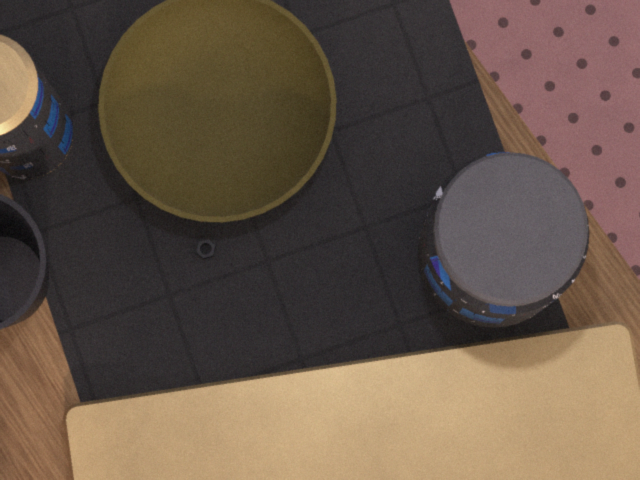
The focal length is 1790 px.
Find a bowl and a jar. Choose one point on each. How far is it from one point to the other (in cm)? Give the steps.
Bowl: pixel (217, 107), depth ≈ 101.2 cm
Jar: pixel (502, 239), depth ≈ 89.4 cm
Offset across the image ≈ 16.6 cm
Depth offset = 101.2 − 89.4 = 11.8 cm
Total distance = √(offset across the image² + depth offset²) = √(16.6² + 11.8²) = 20.4 cm
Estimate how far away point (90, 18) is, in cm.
102.3
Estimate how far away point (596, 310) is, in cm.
100.1
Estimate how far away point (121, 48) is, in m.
0.986
